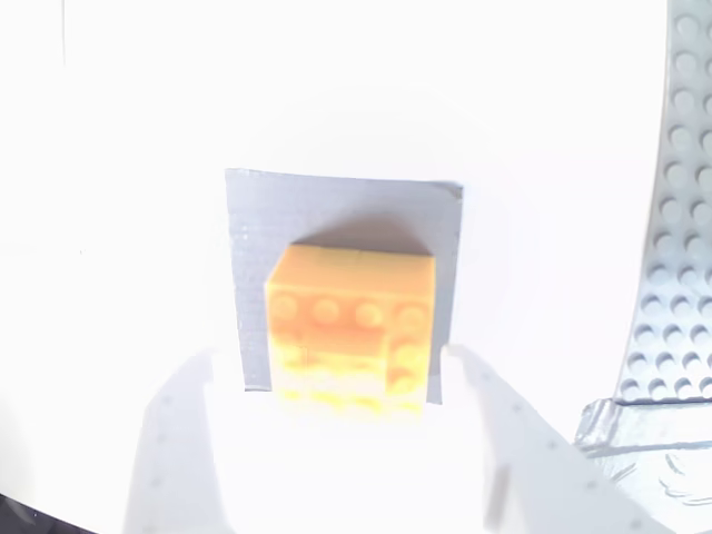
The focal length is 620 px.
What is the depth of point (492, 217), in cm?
12.5
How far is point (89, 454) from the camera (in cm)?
17.1
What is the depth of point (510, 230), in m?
0.126
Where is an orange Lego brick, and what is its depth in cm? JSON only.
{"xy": [349, 312], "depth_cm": 11.4}
